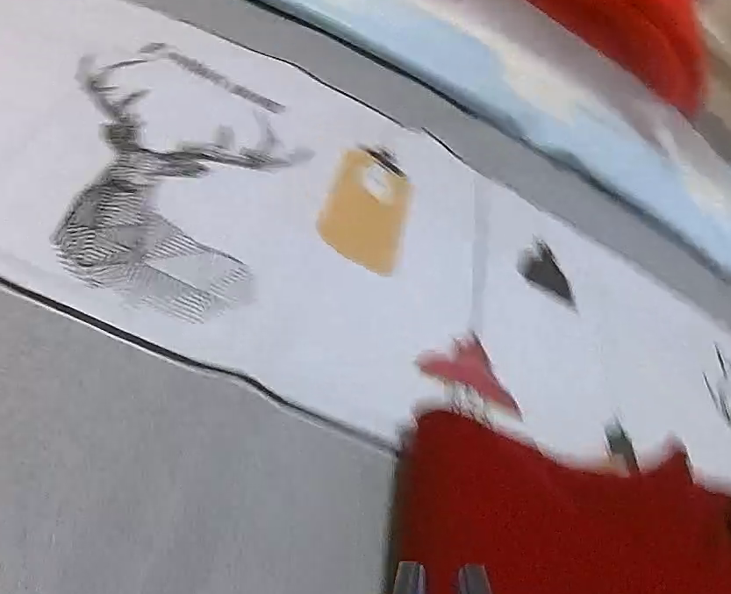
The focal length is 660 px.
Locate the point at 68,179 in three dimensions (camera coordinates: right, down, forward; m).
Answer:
(-0.180, -0.077, 0.365)

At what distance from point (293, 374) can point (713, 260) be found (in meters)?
0.61

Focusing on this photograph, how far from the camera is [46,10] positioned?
456 mm

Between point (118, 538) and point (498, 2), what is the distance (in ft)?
2.40

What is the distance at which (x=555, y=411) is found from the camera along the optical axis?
43.9cm

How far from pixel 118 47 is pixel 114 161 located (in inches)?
5.35

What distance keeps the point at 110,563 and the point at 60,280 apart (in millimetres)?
151

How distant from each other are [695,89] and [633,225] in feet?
0.93

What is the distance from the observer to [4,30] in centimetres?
42.0

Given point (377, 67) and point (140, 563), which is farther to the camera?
point (377, 67)

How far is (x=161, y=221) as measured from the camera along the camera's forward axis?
0.38 meters

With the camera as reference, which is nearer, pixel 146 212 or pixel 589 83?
pixel 146 212

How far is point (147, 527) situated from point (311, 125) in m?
0.34

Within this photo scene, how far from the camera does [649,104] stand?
0.80 m

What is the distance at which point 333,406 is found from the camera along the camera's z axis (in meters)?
0.35

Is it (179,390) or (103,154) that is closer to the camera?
(179,390)

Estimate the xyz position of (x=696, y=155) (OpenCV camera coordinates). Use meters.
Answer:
(0.468, -0.224, 0.857)

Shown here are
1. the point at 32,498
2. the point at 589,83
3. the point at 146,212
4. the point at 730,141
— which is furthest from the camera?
the point at 730,141

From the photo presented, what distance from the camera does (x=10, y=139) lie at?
36.3 centimetres

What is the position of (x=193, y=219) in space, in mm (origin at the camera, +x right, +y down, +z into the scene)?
(-105, -49, 390)

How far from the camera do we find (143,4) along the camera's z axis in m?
0.52

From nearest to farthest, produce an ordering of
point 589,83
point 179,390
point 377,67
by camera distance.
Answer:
point 179,390 < point 377,67 < point 589,83

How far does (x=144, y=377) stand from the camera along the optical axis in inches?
12.23
